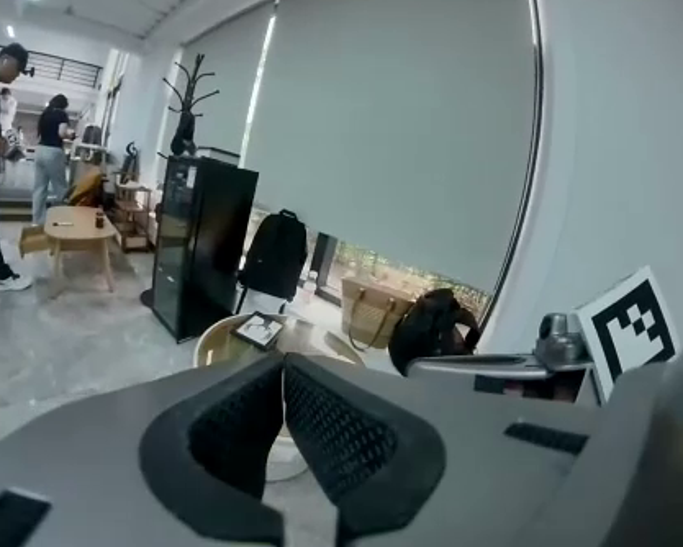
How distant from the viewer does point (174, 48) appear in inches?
73.18

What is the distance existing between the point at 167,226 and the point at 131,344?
71.3 cm

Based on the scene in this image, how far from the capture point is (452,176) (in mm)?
1109

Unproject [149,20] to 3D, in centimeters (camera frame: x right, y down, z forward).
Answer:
(-230.7, -328.4, 157.5)

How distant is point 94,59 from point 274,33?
3856 millimetres

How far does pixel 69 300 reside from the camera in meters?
1.04

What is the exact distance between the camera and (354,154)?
1.29m

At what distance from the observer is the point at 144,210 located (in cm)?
207.4

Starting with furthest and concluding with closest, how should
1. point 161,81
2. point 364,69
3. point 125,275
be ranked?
point 161,81, point 125,275, point 364,69

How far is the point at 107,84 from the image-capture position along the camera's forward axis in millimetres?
2243

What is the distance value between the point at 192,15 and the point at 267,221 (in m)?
2.75

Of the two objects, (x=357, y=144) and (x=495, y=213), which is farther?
(x=357, y=144)

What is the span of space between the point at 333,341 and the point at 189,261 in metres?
0.82

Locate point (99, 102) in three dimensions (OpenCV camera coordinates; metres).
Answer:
(-4.020, -2.881, 2.316)

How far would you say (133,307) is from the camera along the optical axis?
51.92 inches

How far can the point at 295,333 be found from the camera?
3.453 ft

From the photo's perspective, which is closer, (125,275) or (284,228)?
(284,228)

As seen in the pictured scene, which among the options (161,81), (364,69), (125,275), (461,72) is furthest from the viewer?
(161,81)

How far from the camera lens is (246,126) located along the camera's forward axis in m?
1.61

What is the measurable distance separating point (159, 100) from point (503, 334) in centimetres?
382.3

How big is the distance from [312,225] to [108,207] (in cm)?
260.1

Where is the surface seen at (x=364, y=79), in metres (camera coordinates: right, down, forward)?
(0.183, -1.090, 1.185)
